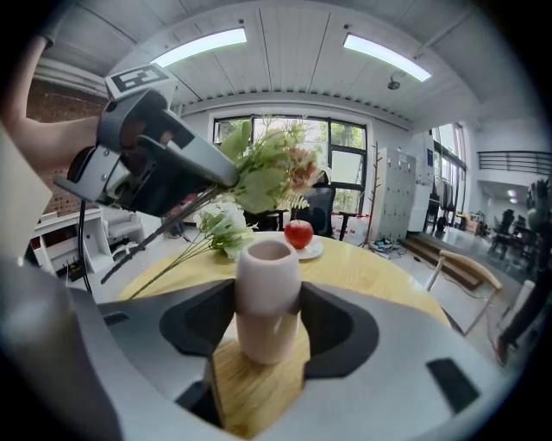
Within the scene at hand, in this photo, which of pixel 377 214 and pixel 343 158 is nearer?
pixel 377 214

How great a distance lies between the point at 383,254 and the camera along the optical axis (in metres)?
1.71

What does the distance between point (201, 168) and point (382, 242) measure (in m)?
2.82

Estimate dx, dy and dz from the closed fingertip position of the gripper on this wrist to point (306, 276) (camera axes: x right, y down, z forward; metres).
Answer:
(0.080, 0.065, 0.143)

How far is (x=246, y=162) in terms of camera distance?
0.441 feet

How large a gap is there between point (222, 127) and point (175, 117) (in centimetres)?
339.7

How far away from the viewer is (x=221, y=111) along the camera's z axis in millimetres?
2204

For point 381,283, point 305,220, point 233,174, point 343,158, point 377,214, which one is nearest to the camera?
point 233,174

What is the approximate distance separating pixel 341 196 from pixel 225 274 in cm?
317.4

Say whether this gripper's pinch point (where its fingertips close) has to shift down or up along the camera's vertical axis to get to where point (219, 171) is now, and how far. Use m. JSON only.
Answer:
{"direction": "up", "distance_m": 0.099}

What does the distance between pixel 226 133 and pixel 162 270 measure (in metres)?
3.27

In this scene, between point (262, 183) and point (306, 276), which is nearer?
point (262, 183)

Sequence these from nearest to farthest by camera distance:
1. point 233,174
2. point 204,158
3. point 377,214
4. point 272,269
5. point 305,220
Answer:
point 272,269, point 204,158, point 233,174, point 305,220, point 377,214

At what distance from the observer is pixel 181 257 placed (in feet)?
0.95

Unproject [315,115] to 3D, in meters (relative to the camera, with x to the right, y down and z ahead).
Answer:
(0.969, -2.272, 2.329)

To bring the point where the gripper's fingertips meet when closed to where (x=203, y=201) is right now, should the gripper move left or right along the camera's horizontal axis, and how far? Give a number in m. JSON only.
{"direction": "left", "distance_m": 0.065}

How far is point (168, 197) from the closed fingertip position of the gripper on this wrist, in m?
0.13

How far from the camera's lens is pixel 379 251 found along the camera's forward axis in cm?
178.2

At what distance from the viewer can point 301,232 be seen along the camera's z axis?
1.061 ft

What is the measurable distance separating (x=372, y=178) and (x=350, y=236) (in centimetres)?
141.2

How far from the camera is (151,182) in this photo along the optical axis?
10.5cm

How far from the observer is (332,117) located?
229.3 cm

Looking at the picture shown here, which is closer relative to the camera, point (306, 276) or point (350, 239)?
point (306, 276)

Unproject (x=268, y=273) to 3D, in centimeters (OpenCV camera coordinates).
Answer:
(-0.1, 3.1, 7.2)

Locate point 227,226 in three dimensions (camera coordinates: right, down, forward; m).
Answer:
(-0.094, 0.016, 0.272)

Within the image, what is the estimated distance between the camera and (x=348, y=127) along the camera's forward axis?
2376mm

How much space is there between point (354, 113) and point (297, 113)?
1.26 meters
